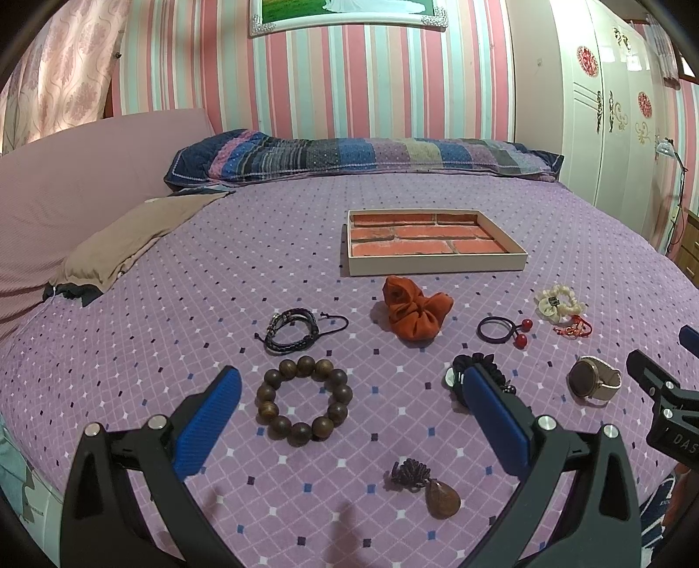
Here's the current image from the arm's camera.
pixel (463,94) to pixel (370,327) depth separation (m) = 1.1
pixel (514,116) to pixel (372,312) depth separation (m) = 1.1
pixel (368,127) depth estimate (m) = 1.6
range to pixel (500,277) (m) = 0.4
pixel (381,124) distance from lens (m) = 1.6
